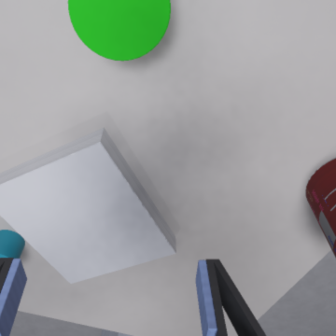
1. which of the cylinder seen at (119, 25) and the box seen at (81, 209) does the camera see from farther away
box
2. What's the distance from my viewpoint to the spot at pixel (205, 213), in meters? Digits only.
0.362
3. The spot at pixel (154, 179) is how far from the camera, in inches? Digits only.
13.2
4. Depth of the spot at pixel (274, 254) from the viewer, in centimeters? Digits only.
40.2
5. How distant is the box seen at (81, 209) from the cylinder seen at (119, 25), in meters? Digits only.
0.178
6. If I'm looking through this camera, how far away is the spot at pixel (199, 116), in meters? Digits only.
0.294
